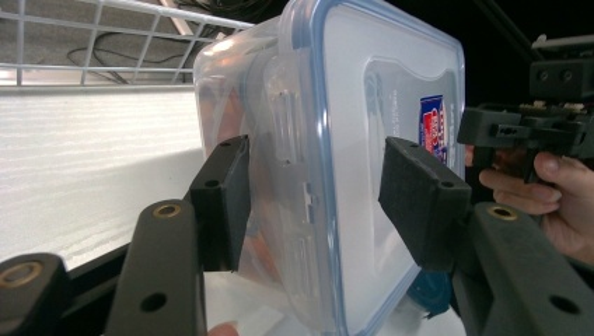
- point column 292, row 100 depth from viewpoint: 0.104 m
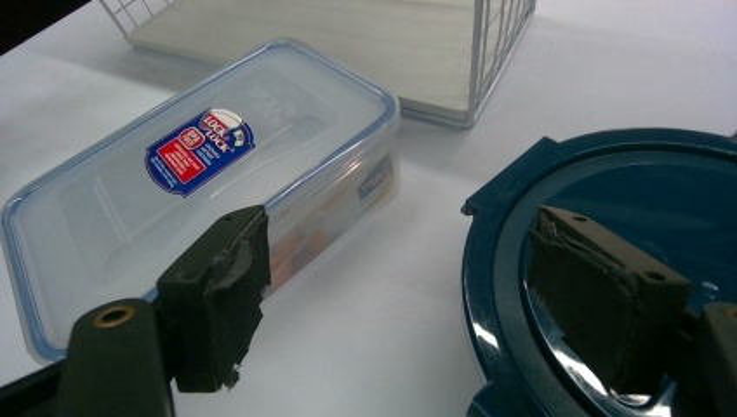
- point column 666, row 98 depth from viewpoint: 0.257 m
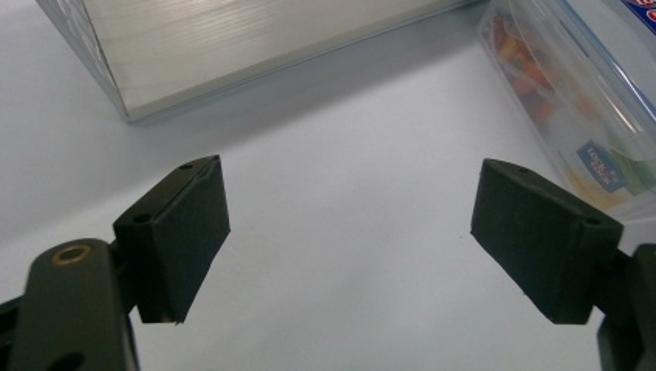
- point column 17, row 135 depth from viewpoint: 0.206 m
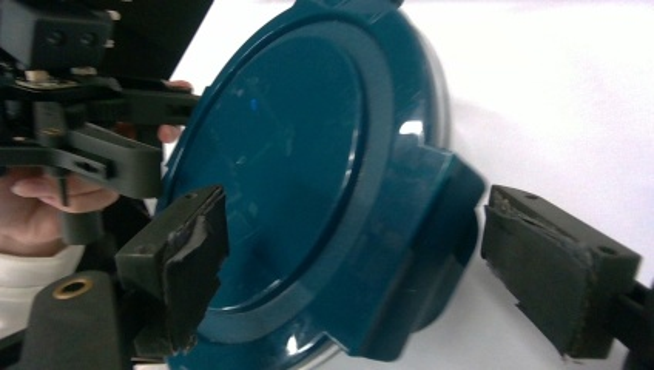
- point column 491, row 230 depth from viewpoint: 0.089 m
